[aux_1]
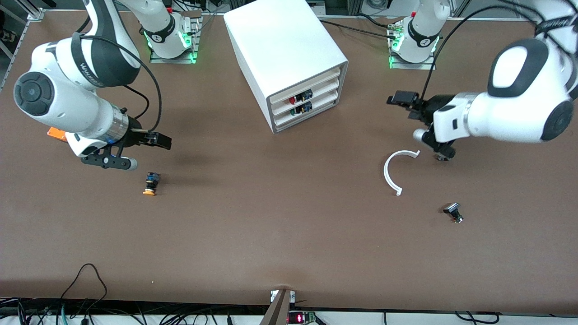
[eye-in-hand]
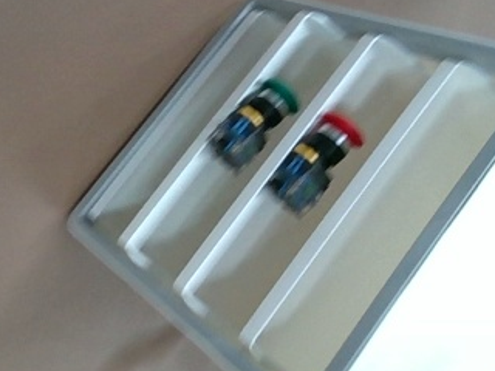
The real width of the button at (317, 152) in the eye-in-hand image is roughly 3.3 cm.
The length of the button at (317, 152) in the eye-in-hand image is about 8.0 cm.
